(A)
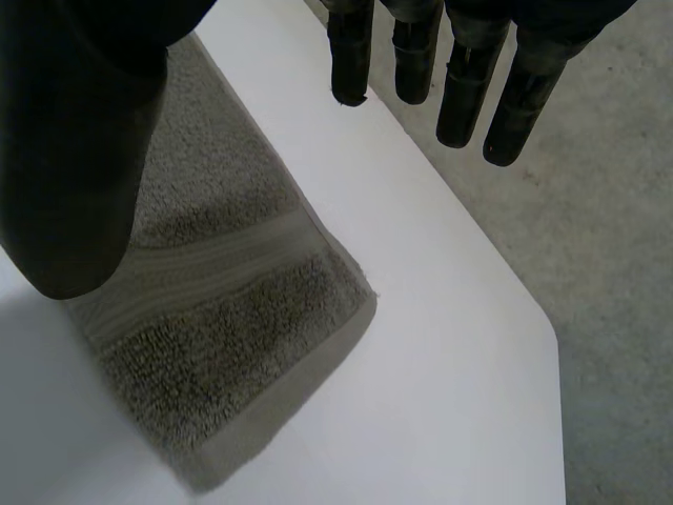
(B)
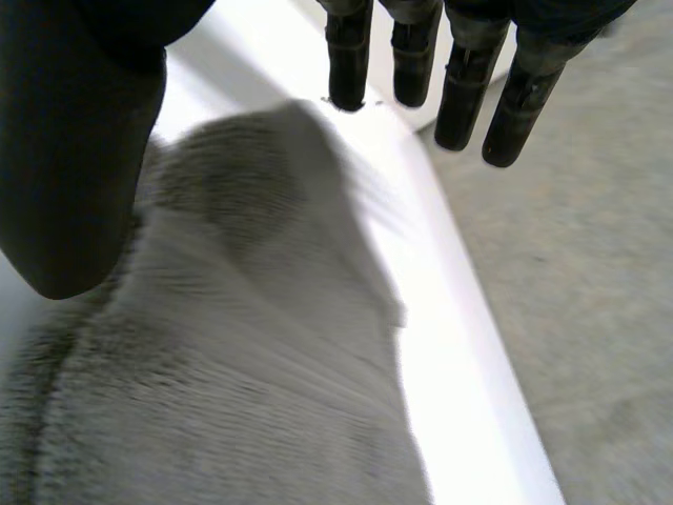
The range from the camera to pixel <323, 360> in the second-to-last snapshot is 25 cm.
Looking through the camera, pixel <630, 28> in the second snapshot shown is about 67 cm away.
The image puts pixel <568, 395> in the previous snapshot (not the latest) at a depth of 72 cm.
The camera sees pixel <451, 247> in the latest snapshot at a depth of 66 cm.
